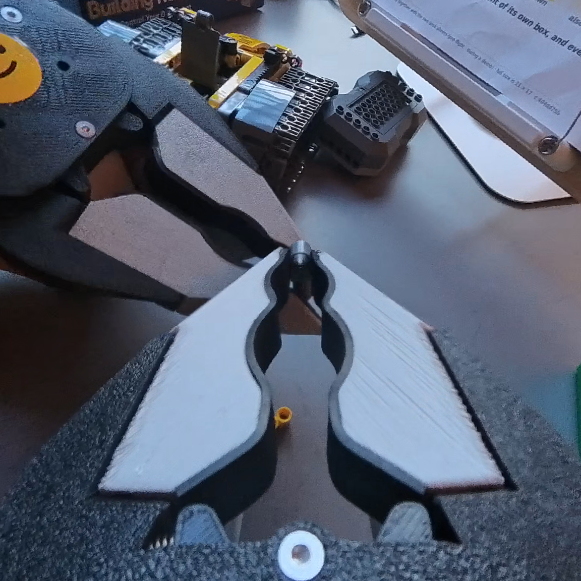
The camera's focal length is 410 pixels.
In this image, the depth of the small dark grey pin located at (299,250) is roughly 14.4 centimetres.
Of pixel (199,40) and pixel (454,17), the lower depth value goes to pixel (199,40).
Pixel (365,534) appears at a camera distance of 17.5 centimetres.
